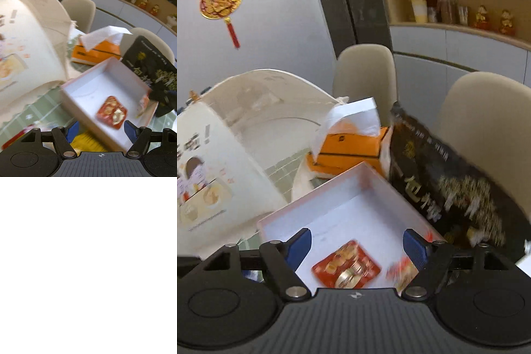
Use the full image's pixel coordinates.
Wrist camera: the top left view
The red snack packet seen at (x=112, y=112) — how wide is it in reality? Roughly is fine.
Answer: 7cm, roughly.
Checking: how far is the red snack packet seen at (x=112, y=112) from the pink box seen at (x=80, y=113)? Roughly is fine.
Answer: Close to 9cm.
